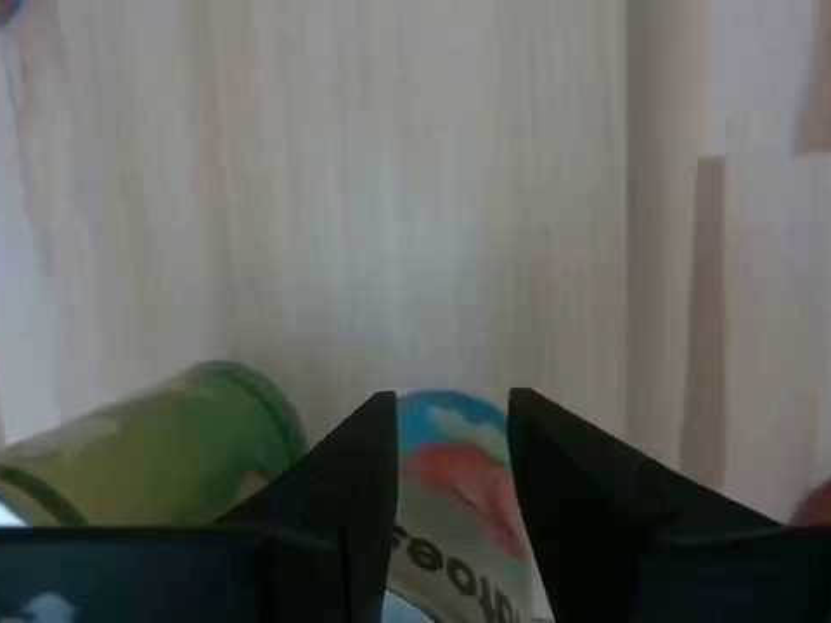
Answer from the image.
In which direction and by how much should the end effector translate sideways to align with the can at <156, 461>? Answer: left by 3.2 in
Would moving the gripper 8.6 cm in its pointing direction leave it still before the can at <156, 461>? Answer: nope
